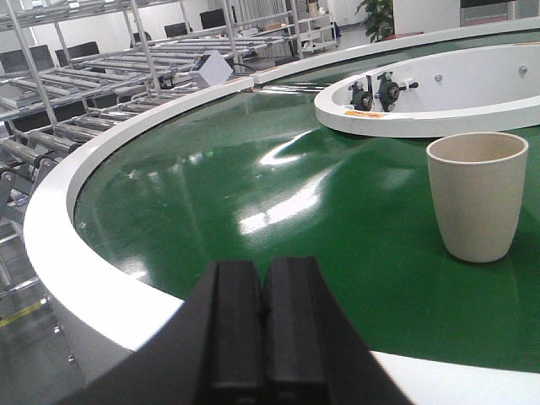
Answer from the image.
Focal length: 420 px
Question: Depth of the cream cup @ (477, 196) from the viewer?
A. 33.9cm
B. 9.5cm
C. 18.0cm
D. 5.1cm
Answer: A

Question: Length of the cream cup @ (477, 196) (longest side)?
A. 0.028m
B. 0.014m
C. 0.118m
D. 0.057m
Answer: C

